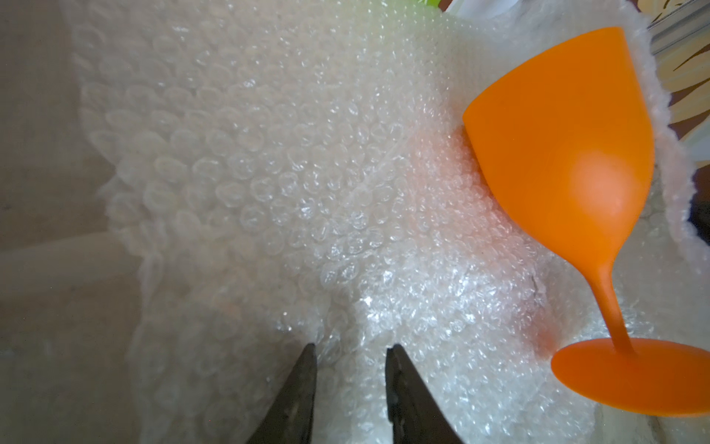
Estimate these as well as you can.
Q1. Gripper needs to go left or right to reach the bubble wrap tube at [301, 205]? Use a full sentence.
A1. Relative to my fingers, the bubble wrap tube at [301, 205] is on my left.

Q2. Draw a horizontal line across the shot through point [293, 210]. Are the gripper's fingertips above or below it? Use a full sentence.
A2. The gripper's fingertips appear below point [293, 210] in the shot.

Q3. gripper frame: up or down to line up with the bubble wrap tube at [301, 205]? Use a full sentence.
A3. To aim directly at the bubble wrap tube at [301, 205], the end effector must shift, in its own frame, up.

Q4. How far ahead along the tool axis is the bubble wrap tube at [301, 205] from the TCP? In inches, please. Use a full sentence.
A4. The approach-axis offset between the TCP and the bubble wrap tube at [301, 205] is 1.6 inches.

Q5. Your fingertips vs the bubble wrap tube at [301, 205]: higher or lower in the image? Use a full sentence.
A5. In the image, the fingertips appear lower than the bubble wrap tube at [301, 205].

